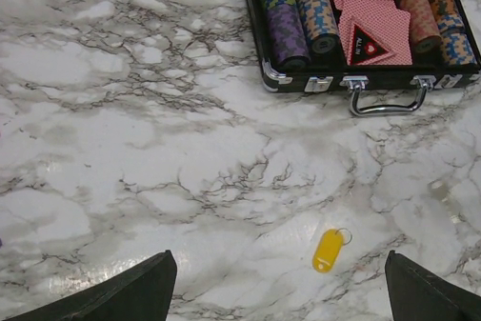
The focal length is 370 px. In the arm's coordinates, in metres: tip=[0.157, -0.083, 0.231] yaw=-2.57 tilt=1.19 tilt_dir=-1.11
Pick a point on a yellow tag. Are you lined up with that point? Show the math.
Yellow tag: at (332, 240)
Where the gripper would land if lowered straight down: (225, 303)
Error right in the picture ≈ 0.109 m
Error up in the picture ≈ 0.068 m
Picture right, in the arm's axes = (cos(yaw), sin(yaw)) = (cos(-2.57), sin(-2.57)) = (-0.841, -0.541)
Picture up, in the arm's axes = (-sin(yaw), cos(yaw)) = (0.541, -0.841)
Move = error right * picture right + error up * picture up = 0.109 * (-0.841, -0.541) + 0.068 * (0.541, -0.841) = (-0.055, -0.116) m
New position = tip + move = (0.157, -0.083) + (-0.055, -0.116) = (0.102, -0.199) m
Length of the move = sqrt((-0.055)^2 + (-0.116)^2) = 0.128 m
Lined up (within 0.02 m)? 0.128 >= 0.02, so no
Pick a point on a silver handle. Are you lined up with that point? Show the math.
Silver handle: at (355, 83)
Where the gripper would land if lowered straight down: (225, 303)
Error right in the picture ≈ 0.128 m
Error up in the picture ≈ 0.243 m
Picture right, in the arm's axes = (cos(yaw), sin(yaw)) = (cos(-2.57), sin(-2.57)) = (-0.841, -0.541)
Picture up, in the arm's axes = (-sin(yaw), cos(yaw)) = (0.541, -0.841)
Move = error right * picture right + error up * picture up = 0.128 * (-0.841, -0.541) + 0.243 * (0.541, -0.841) = (0.024, -0.274) m
New position = tip + move = (0.157, -0.083) + (0.024, -0.274) = (0.181, -0.357) m
Length of the move = sqrt(0.024^2 + (-0.274)^2) = 0.275 m
Lined up (within 0.02 m)? 0.275 >= 0.02, so no
